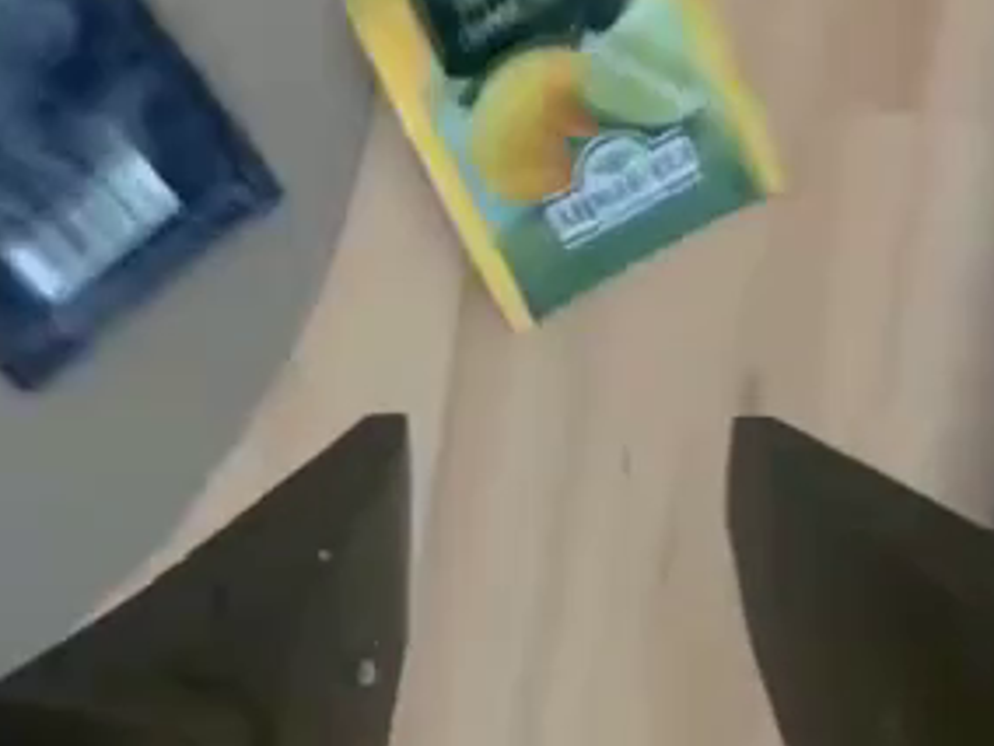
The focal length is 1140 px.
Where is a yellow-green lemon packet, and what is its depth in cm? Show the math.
Position in the image: (544, 36)
Opposite edges: (425, 162), (715, 13)
Span in the image = √((715 − 425)² + (162 − 13)²) = 326 px
Actual span ≈ 6.5 cm
Depth = focal length × actual span ÷ span in the image = 1140 × 6.5 ÷ 326 = 22.7 cm
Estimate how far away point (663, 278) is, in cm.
23.7
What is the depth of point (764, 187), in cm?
23.3
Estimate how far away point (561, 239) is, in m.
0.227
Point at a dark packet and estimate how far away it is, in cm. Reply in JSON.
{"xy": [1, 103], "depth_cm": 20.4}
